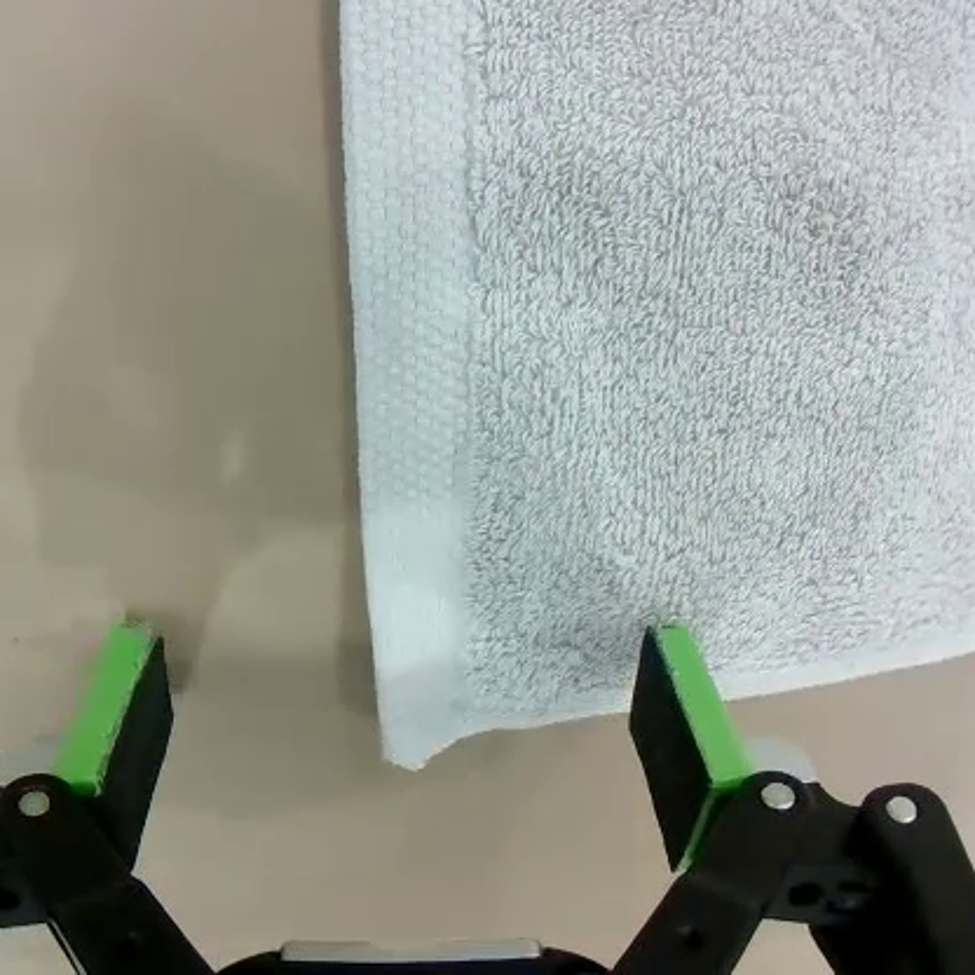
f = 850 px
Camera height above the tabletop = 12.3 cm.
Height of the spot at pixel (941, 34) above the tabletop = 0.0 cm.
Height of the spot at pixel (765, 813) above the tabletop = 6.2 cm.
